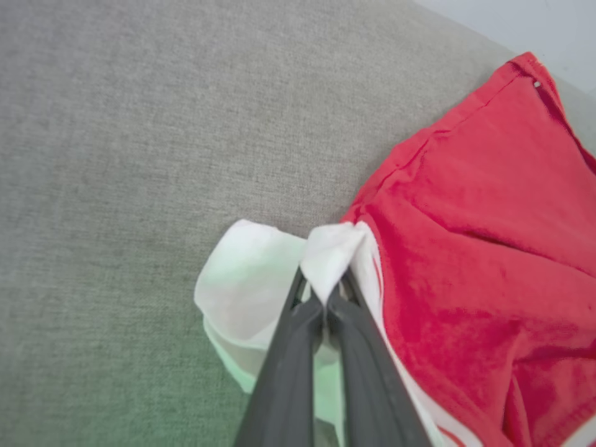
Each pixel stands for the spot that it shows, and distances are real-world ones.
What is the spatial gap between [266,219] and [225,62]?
0.092 metres

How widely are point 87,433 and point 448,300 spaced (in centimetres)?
14.1

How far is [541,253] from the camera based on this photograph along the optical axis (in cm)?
15.7

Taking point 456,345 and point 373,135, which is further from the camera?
point 373,135

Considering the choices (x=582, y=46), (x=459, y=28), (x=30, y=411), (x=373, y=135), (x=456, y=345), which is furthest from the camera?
(x=582, y=46)

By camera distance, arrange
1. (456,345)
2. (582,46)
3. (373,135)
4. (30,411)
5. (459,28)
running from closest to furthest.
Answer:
(30,411), (456,345), (373,135), (459,28), (582,46)

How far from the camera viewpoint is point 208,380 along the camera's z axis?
11.5cm

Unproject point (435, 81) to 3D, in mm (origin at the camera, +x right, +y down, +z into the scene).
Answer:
(99, -103, 209)

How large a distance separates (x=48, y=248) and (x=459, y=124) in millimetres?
221

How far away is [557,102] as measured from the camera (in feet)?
0.743

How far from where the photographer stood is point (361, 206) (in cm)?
14.4

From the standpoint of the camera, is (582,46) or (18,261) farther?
(582,46)

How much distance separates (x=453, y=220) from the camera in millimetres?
149

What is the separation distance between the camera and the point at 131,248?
122mm

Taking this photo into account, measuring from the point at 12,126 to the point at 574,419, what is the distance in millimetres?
273

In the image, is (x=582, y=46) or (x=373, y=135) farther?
(x=582, y=46)

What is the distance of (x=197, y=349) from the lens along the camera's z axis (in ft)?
0.383

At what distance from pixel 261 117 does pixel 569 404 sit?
203 mm

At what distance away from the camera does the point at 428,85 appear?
203mm

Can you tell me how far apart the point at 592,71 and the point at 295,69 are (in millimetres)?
682

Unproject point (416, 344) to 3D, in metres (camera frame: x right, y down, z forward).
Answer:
(0.050, 0.051, 0.127)

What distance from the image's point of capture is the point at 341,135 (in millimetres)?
164

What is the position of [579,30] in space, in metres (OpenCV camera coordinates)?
(0.467, -0.322, 0.440)
